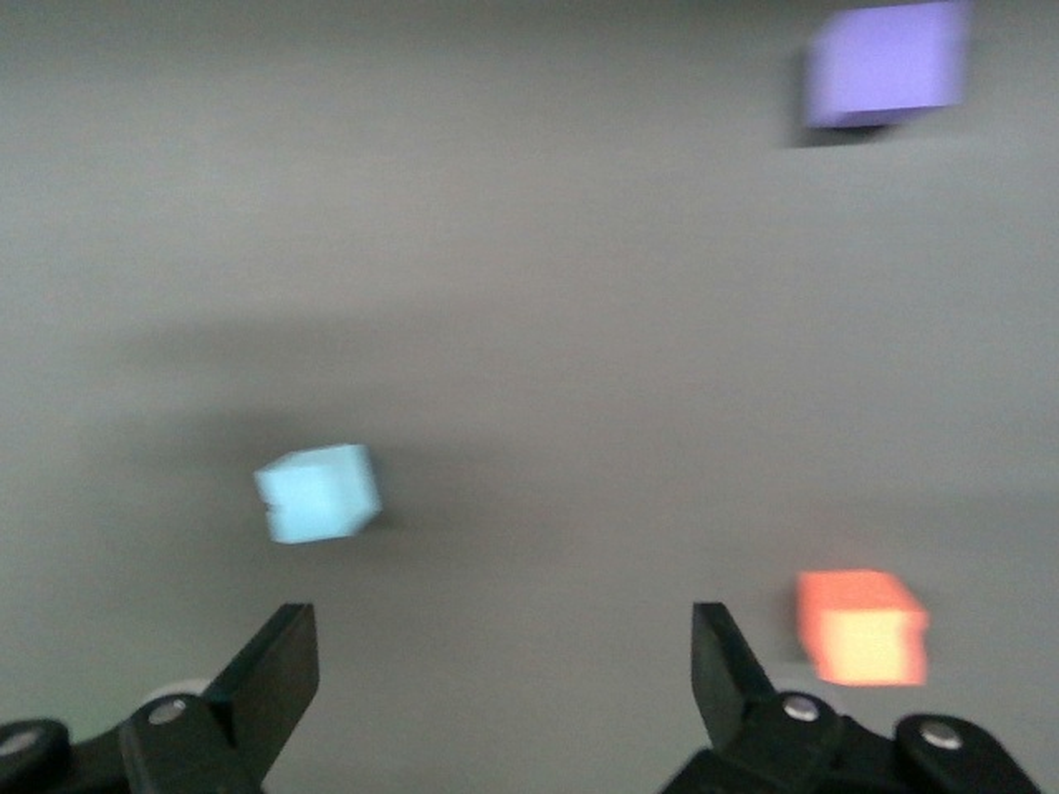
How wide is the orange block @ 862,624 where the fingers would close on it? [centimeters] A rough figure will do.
10 cm

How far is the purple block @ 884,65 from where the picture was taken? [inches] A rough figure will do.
16 in

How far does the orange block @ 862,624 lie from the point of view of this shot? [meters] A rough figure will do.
0.48 m

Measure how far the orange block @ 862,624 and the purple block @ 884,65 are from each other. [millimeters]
392 mm

